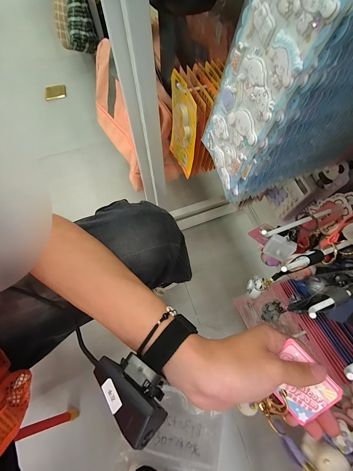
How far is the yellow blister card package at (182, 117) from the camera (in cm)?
44.4
